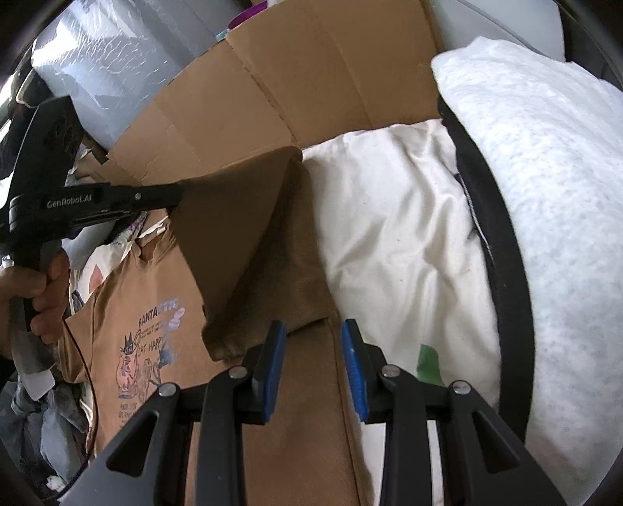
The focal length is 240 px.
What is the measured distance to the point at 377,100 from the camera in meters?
0.233

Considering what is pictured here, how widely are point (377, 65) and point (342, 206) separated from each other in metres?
0.167

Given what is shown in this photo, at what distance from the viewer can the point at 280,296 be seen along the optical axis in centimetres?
19.4

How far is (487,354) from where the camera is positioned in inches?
4.39

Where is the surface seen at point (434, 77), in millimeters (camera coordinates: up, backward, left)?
(194, -171, -130)

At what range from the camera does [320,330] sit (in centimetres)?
17.3

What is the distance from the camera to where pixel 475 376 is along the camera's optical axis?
0.109m

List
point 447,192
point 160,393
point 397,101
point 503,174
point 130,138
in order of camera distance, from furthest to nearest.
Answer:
point 130,138
point 397,101
point 447,192
point 503,174
point 160,393

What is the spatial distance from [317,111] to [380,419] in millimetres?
329

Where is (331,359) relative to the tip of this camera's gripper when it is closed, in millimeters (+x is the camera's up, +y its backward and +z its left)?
(-33, -29, -13)

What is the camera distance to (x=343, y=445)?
0.123 m

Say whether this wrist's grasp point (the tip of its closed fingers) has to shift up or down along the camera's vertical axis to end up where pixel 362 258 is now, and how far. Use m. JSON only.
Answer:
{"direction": "up", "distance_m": 0.038}

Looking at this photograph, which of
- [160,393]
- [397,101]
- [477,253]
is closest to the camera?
[160,393]

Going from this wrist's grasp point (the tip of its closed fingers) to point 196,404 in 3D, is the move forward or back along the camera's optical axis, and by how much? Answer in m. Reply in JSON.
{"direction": "back", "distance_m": 0.066}

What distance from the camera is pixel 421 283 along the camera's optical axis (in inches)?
5.88

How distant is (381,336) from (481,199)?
115 mm

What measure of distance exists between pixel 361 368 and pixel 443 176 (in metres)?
0.177

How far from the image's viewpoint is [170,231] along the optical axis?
0.324m

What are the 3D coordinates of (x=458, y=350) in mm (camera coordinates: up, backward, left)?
(-57, -123, -93)

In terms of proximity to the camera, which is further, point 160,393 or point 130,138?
point 130,138

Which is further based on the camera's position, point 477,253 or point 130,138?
point 130,138

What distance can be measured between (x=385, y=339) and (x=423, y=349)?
0.028m

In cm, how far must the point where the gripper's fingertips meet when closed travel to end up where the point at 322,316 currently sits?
4.5

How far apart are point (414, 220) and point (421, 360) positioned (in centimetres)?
10.8

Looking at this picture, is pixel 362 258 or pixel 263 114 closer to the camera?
pixel 362 258

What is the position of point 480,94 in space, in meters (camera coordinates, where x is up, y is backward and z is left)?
(0.108, -0.096, -0.109)

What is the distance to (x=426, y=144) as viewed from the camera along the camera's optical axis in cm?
20.5
